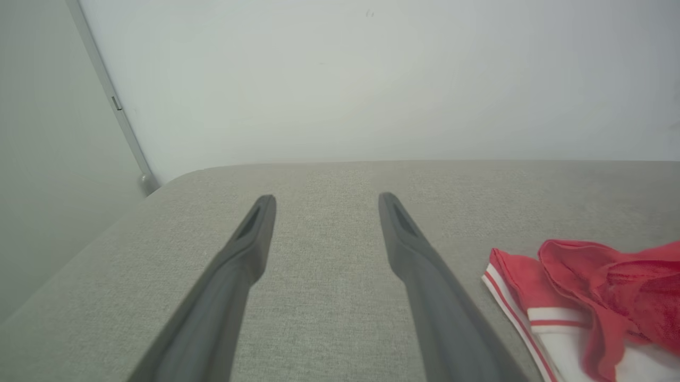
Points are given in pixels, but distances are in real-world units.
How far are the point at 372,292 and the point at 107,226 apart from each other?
2.519ft

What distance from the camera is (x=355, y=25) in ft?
1.798

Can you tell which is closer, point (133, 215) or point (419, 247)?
point (419, 247)

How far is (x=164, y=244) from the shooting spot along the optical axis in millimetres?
309

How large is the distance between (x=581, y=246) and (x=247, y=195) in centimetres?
38.8

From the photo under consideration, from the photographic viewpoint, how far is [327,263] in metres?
0.264

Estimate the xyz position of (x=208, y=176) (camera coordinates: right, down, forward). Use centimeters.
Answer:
(-24.6, -1.1, 48.5)

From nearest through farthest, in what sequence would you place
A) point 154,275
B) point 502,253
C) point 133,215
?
point 502,253 < point 154,275 < point 133,215

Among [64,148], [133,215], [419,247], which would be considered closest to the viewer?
[419,247]

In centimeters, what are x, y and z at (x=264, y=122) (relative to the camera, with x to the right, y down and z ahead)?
(-19.5, -15.6, 67.8)

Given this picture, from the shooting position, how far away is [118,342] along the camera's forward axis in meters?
0.206

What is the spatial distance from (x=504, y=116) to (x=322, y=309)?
24.24 inches

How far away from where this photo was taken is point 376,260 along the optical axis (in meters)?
0.264

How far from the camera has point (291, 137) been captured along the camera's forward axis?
0.690 metres

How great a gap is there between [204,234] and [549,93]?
73.6cm

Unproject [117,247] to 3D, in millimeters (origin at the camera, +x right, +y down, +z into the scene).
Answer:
(-280, 82, 317)

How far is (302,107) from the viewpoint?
0.646 meters

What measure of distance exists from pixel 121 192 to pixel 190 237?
57.9 cm

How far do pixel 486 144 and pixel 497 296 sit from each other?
1.716ft

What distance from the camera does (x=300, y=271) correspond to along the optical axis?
0.845 ft

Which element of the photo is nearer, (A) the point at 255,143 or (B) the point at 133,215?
(B) the point at 133,215

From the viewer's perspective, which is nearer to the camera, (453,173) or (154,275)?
(154,275)

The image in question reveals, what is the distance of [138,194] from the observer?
759 millimetres
